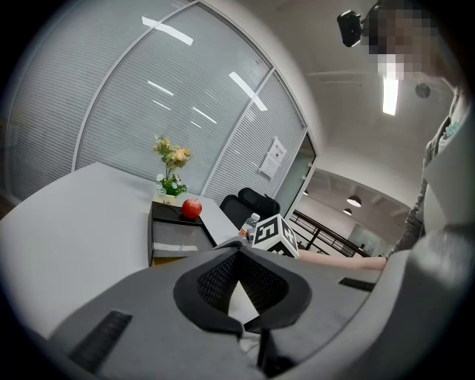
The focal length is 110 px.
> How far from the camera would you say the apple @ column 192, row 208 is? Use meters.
Roughly 0.411 m.
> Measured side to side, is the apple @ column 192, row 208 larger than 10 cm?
No.
